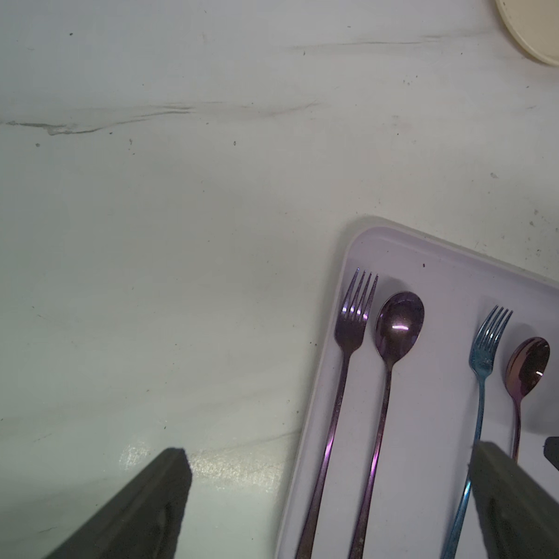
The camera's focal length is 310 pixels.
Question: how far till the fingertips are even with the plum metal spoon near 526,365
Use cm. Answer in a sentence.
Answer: The remaining forward travel before the fingers are even with the plum metal spoon near 526,365 is 14 cm.

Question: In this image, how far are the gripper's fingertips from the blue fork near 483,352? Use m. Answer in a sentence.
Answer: The gap from the gripper tips to the blue fork near 483,352 is around 0.23 m.

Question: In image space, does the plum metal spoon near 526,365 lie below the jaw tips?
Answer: No.

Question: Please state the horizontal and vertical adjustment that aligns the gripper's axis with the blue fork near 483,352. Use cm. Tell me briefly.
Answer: You'd move 15 cm to the right and 9 cm down.

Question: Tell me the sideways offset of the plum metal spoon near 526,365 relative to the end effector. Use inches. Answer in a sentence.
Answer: With respect to the gripper tips, the lateral displacement of the plum metal spoon near 526,365 is 7 in to the right.

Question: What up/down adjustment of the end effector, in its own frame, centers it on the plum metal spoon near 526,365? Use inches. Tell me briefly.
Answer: Move the gripper 4 in down.

